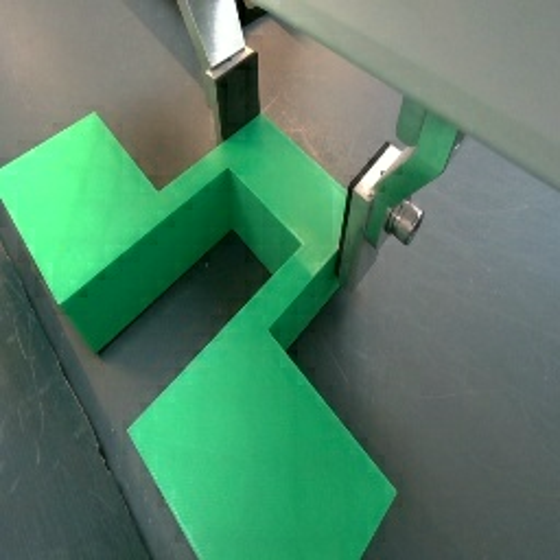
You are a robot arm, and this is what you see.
Quick one: depth of the point at (281,294)?
(1) 21 centimetres
(2) 36 centimetres
(3) 12 centimetres
(4) 7 centimetres
-> (3)
The point at (453,445) and the point at (475,261): which of them is farther from the lens?
(1) the point at (475,261)
(2) the point at (453,445)
-> (1)
How far away does the point at (362,182) sit from the point where this was shot?
(1) 11 centimetres
(2) 5 centimetres
(3) 1 centimetre
(4) 3 centimetres
-> (1)
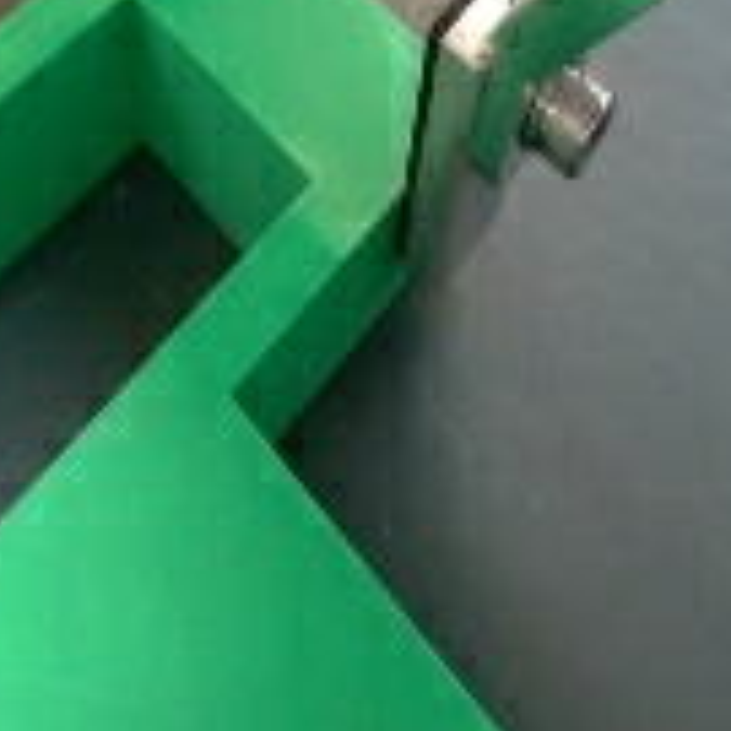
Quick one: depth of the point at (544,555)?
(1) 53 centimetres
(2) 14 centimetres
(3) 27 centimetres
-> (2)
The point at (316,522) and the point at (186,181): which of them is farther from the lens?
(1) the point at (186,181)
(2) the point at (316,522)
-> (1)
How far away does the point at (111,522) sit from the point where this was shot?
(1) 5 centimetres
(2) 2 centimetres
(3) 3 centimetres
(4) 10 centimetres
-> (4)
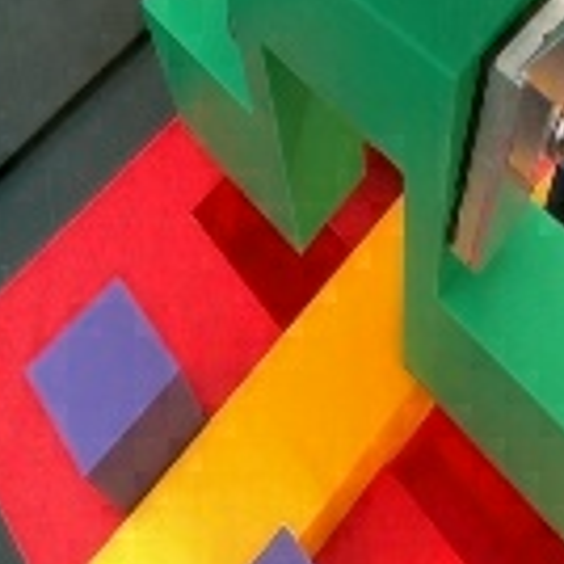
Quick one: depth of the point at (321,124)?
(1) 30 centimetres
(2) 19 centimetres
(3) 12 centimetres
(4) 7 centimetres
-> (2)
The point at (524,153) and the point at (359,162): which of them is farther from the lens?
(1) the point at (359,162)
(2) the point at (524,153)
-> (1)
How far away does the point at (73,292) sit from the point where this was shot?
(1) 42 centimetres
(2) 25 centimetres
-> (2)
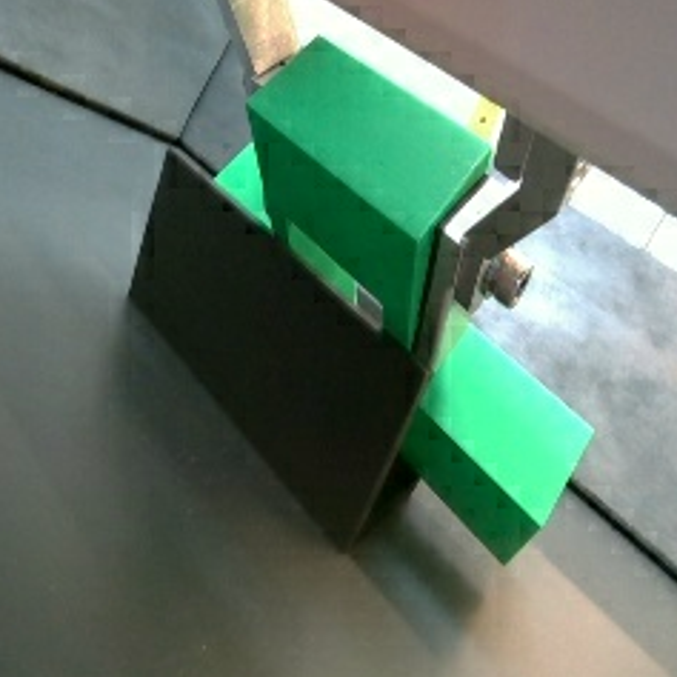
Quick one: depth of the point at (241,469)?
(1) 8 centimetres
(2) 4 centimetres
(3) 14 centimetres
-> (3)
The point at (601,275) and the point at (129,238): which of them is farther from the lens?
(1) the point at (601,275)
(2) the point at (129,238)
-> (1)
How far away does the point at (27,352) sit from the point where this was shot?
(1) 35 centimetres
(2) 21 centimetres
(3) 12 centimetres
-> (3)
